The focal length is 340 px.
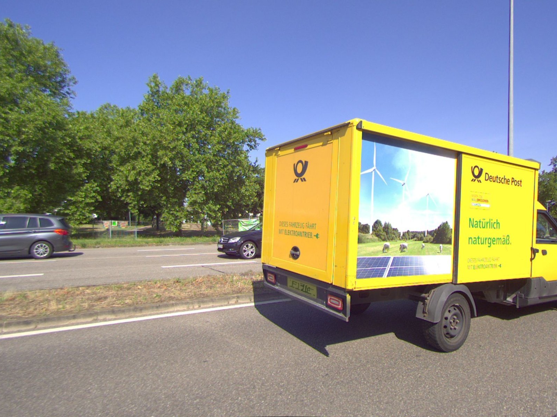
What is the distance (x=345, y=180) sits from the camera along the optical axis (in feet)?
9.96

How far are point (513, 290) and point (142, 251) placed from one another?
13.3 meters

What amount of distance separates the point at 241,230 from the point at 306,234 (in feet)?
1.79

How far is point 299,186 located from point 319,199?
234mm

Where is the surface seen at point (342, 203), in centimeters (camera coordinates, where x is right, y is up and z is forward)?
(56, 5, 301)

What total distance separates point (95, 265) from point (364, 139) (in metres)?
9.02

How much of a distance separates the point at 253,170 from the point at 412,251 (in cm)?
187

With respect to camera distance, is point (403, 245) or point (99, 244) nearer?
point (403, 245)

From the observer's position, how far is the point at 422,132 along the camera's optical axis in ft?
11.3

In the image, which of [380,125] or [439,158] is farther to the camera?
[439,158]

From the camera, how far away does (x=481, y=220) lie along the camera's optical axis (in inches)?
156

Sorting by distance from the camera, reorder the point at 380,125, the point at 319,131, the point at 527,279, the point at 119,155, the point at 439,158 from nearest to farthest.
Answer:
the point at 319,131 < the point at 380,125 < the point at 439,158 < the point at 527,279 < the point at 119,155

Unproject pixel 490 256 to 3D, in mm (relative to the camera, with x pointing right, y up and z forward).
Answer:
(2573, -563, 4076)

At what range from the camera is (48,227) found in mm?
12684

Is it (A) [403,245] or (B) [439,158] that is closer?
(A) [403,245]

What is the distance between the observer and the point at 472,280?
3892 millimetres

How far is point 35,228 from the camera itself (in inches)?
491

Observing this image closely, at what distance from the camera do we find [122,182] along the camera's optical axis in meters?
29.4

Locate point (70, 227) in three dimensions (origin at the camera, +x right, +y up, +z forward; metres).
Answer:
(-7.77, -0.68, 13.04)

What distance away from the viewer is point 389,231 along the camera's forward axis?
10.9ft

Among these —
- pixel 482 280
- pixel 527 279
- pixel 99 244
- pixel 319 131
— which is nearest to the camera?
pixel 319 131

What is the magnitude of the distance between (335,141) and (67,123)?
29999 millimetres

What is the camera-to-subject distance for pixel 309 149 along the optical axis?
2.84 metres
